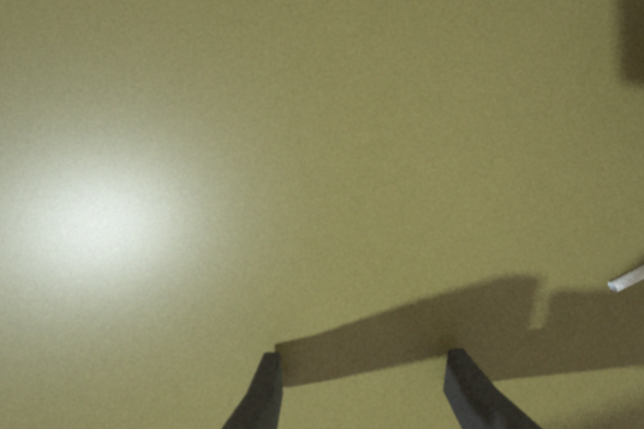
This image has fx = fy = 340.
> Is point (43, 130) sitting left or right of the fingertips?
left
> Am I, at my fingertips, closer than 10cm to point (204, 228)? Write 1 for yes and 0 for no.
1
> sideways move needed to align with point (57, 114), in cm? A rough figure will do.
left by 9cm
